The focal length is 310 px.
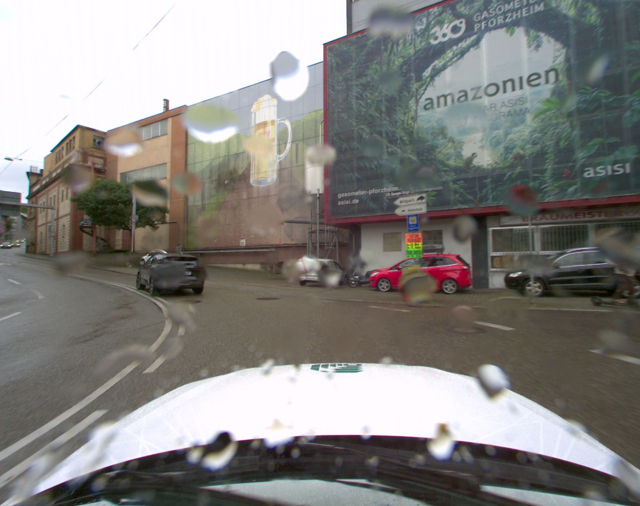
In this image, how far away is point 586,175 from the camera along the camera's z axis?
11436 millimetres

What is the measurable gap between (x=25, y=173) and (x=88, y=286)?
64.1 m

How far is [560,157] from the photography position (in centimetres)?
1182

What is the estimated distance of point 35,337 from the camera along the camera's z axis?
6099mm

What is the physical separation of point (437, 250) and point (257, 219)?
66.1 ft

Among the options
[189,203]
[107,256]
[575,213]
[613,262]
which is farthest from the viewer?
[189,203]

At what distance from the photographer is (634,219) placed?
11635 millimetres

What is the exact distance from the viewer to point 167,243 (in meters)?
35.7

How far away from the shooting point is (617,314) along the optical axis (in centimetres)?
748

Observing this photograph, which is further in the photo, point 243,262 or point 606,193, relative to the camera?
point 243,262

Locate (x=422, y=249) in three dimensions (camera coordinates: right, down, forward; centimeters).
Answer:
(455, -15, 1373)

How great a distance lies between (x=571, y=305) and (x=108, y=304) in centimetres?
1356

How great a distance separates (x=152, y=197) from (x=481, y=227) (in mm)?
28060

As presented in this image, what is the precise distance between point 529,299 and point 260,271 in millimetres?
21287

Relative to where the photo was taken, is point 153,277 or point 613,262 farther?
point 153,277

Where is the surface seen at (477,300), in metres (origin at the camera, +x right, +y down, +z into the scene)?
(5.27, 1.57, 10.29)

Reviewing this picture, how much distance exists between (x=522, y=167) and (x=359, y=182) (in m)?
7.21

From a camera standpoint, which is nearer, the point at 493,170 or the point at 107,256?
the point at 493,170

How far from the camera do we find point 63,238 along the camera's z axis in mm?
41263

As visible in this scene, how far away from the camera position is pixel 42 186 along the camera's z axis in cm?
4942

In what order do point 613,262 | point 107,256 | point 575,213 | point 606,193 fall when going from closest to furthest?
point 613,262
point 606,193
point 575,213
point 107,256

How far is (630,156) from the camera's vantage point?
426 inches

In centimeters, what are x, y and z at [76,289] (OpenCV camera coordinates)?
(-988, 148, 1318)
